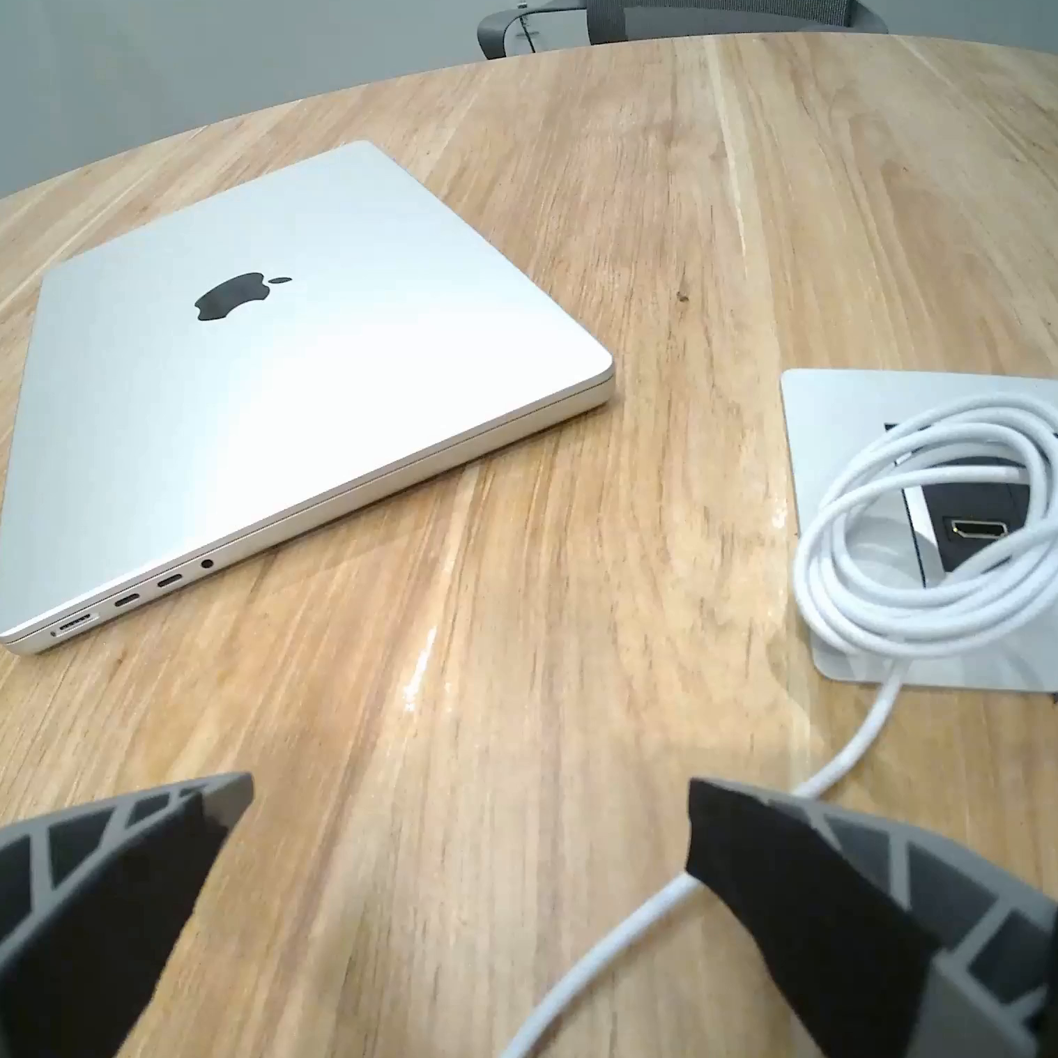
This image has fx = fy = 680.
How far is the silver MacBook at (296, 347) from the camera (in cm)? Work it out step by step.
Physical size ≈ 21.9 cm
Edge pixels: (7, 477), (502, 256)
Apparent size = √((502 − 7)² + (477 − 256)²) = 542 px
Depth = focal length × physical size / apparent size = 680 × 21.9 / 542 = 27.5 cm
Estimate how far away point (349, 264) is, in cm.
29.7
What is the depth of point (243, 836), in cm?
16.3
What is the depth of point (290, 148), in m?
0.481
